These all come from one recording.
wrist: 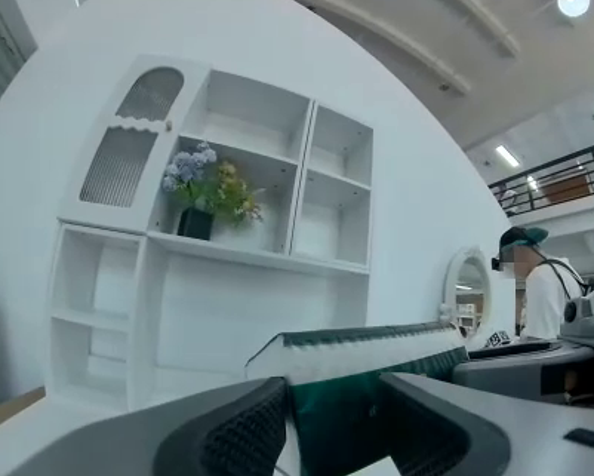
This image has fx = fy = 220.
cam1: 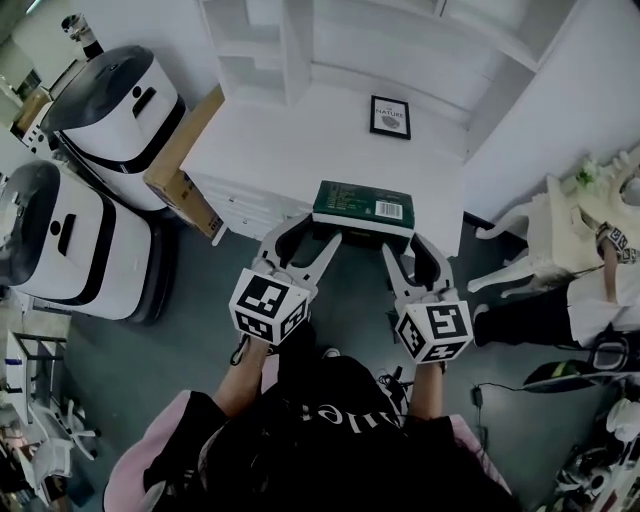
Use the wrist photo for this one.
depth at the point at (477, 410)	4.2 cm
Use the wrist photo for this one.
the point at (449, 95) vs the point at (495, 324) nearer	the point at (495, 324)
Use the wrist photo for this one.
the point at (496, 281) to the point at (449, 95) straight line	499.2 cm
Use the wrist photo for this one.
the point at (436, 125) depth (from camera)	151.6 cm
